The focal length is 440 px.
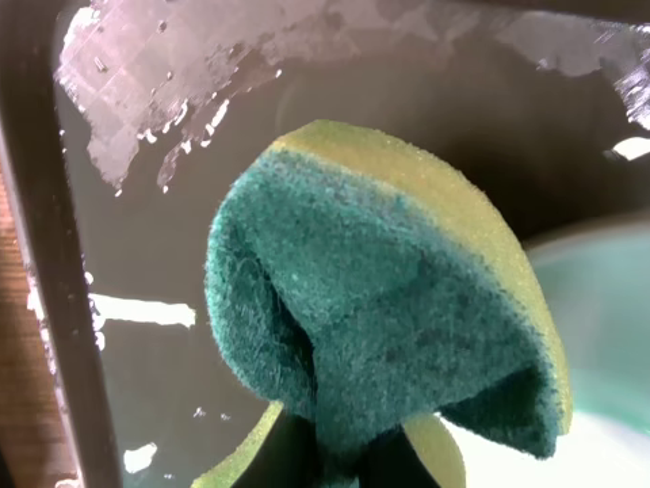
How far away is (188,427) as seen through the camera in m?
0.216

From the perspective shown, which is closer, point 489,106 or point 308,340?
point 308,340

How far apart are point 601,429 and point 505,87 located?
14.2cm

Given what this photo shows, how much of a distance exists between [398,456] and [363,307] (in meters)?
0.023

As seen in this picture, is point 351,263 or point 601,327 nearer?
point 351,263

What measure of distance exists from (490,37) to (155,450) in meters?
0.235

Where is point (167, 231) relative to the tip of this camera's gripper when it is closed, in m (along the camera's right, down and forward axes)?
(-0.063, -0.039, 0.076)

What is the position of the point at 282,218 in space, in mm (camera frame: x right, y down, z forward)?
(-7, -4, 69)

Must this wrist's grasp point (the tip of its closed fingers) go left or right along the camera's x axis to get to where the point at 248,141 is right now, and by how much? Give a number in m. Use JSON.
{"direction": "left", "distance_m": 0.029}

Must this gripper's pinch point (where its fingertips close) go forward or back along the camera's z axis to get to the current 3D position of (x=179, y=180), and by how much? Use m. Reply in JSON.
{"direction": "forward", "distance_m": 0.067}

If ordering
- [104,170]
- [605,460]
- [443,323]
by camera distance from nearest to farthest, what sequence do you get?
[443,323] → [104,170] → [605,460]

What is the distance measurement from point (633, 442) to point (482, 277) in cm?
17.2

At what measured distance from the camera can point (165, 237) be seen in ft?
0.565

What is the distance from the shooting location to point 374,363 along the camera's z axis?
71 millimetres

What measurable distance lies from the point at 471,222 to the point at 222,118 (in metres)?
0.108

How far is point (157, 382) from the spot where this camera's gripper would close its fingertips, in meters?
0.137

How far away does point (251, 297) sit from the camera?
74mm

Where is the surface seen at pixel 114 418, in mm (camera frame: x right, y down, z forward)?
(-100, 83, 211)

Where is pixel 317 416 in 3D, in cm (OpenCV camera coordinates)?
(-0.1, 2.8, 7.1)

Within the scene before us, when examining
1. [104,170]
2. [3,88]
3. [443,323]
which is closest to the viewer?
[443,323]

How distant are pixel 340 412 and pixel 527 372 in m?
0.031

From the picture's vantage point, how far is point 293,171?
0.218 feet

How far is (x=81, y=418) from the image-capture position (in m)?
0.196

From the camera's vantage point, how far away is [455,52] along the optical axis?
146 millimetres

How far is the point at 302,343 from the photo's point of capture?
7.7 centimetres

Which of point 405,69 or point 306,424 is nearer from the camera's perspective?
point 306,424

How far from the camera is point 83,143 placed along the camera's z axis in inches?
6.12
